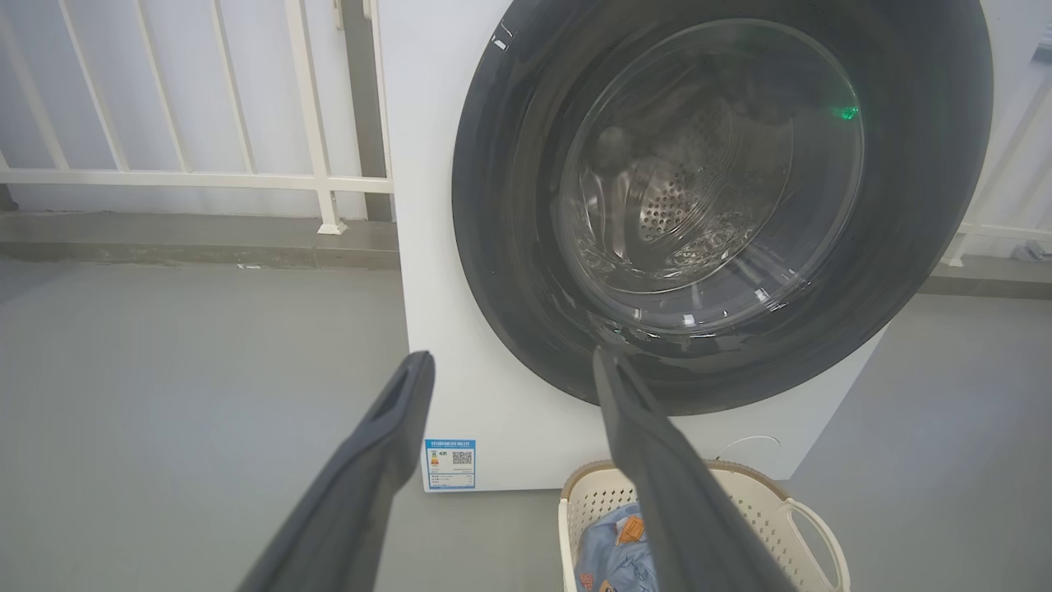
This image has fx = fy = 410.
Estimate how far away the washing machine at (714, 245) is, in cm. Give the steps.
Real span ≈ 52.4 cm
Edge pixels: (399, 245), (946, 245)
Span in the image = 946 − 399 = 547 px
Depth = focal length × real span ÷ span in the image = 410 × 52.4 ÷ 547 = 39.3 cm
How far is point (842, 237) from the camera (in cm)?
39.6
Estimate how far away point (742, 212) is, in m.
0.44
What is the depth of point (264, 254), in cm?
101.5
